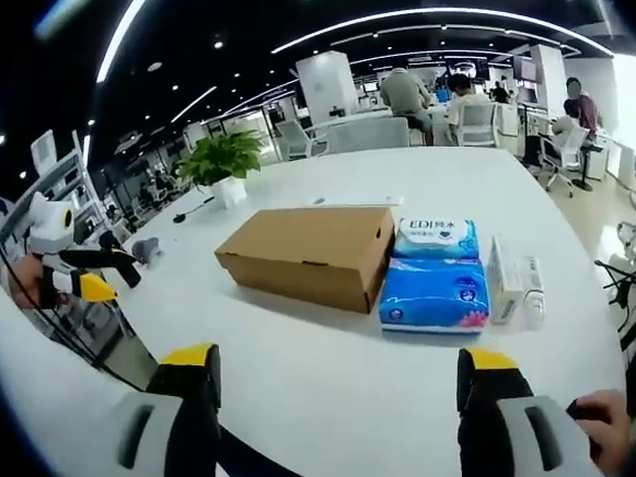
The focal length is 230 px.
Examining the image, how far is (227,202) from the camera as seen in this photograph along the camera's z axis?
94.9 cm

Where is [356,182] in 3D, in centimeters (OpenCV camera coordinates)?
(12.9, -19.3, 76.5)

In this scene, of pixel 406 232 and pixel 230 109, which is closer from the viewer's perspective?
pixel 406 232

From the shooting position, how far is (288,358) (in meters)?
0.290

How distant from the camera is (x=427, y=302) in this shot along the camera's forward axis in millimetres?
239

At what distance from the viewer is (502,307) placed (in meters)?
0.209

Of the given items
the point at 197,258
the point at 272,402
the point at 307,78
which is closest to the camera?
the point at 272,402

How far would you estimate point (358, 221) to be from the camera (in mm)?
352

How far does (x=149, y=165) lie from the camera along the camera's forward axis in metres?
4.440

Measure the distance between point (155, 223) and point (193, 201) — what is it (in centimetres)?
32.1

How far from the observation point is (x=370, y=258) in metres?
0.301

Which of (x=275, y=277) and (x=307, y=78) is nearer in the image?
(x=275, y=277)

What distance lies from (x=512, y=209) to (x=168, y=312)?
86.4cm

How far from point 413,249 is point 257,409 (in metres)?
0.308

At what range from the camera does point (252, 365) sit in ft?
0.953

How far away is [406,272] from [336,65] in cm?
530.5

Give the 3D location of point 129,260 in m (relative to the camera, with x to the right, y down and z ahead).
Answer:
(-0.704, 0.075, 0.648)

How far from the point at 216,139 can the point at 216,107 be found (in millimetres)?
5961

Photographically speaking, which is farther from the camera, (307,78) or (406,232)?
(307,78)

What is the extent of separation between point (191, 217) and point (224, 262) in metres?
0.807

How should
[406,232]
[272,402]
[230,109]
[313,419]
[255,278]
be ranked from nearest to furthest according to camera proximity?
[313,419] → [272,402] → [406,232] → [255,278] → [230,109]

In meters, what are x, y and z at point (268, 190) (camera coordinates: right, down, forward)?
(-0.214, -0.208, 0.978)

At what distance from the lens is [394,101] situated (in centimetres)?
229.8
